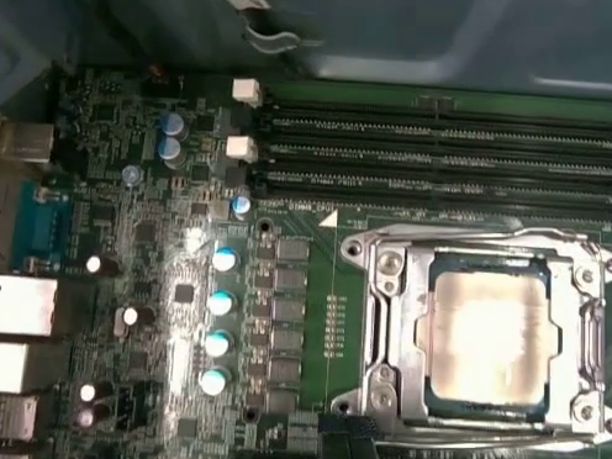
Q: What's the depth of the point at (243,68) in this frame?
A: Depth: 185 mm.
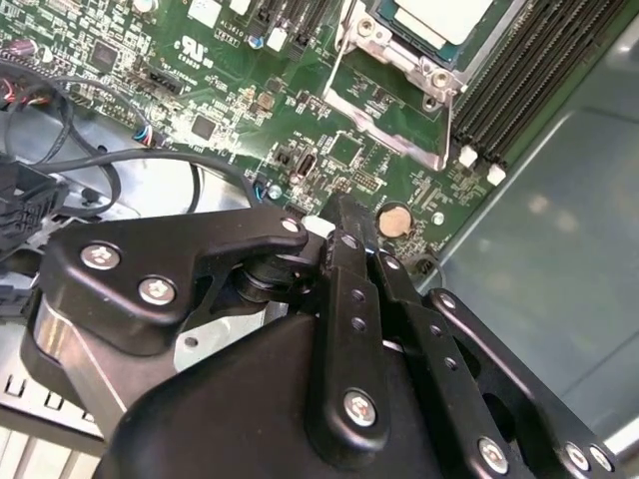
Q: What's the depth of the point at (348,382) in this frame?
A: Depth: 66 mm.
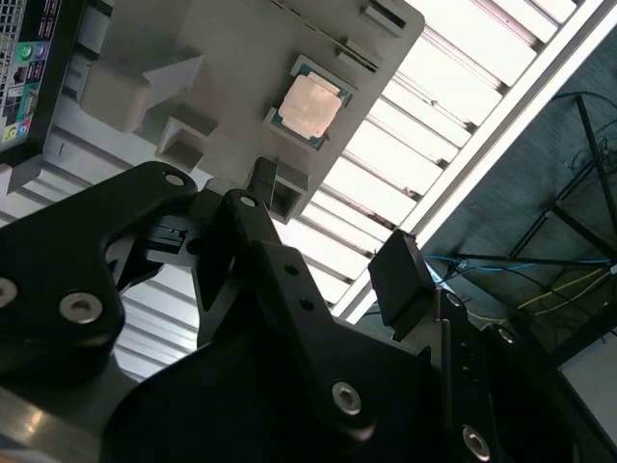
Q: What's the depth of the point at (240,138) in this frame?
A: Depth: 344 mm.
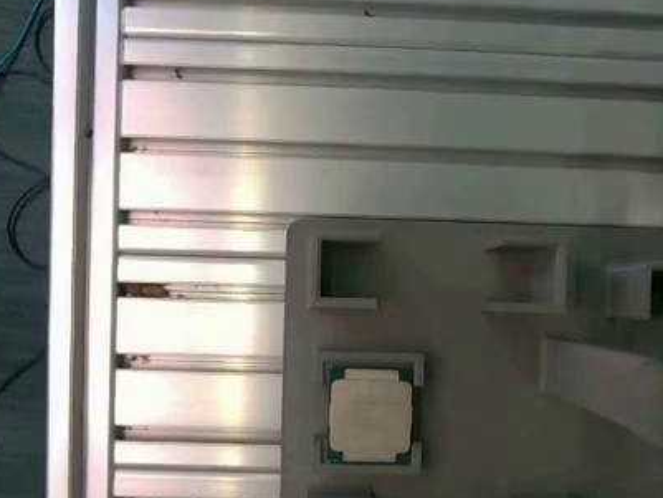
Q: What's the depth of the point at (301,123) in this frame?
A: Depth: 366 mm.
